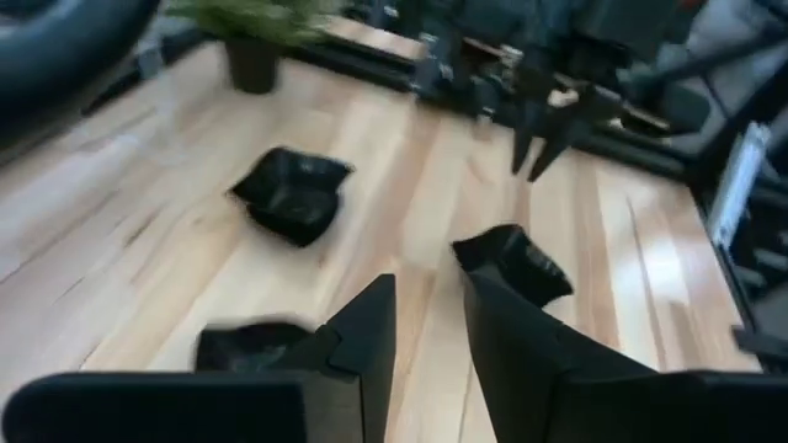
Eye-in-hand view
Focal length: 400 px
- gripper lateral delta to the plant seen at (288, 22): left by 5 in
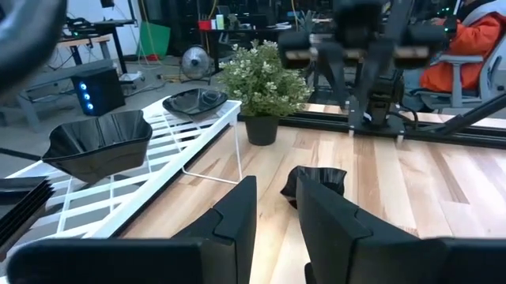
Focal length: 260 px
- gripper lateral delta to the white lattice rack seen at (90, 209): left by 6 in
